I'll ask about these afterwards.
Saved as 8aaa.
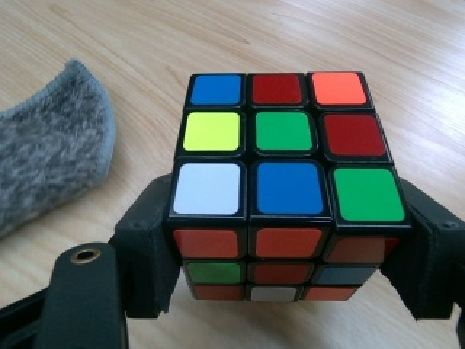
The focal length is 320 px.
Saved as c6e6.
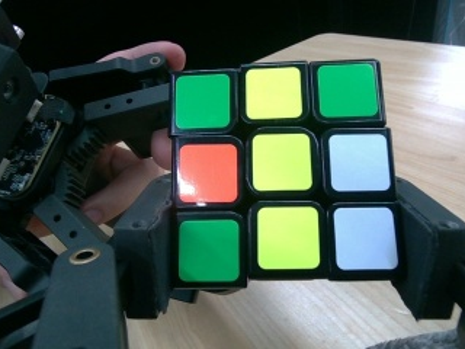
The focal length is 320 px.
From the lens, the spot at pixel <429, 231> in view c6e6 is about 7cm away.
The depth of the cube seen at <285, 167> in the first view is 8cm.
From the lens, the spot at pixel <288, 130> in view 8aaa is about 8cm away.
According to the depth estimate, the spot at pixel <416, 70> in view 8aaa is 22cm from the camera.
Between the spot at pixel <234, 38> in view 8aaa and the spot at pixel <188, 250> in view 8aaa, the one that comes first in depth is the spot at pixel <188, 250> in view 8aaa.
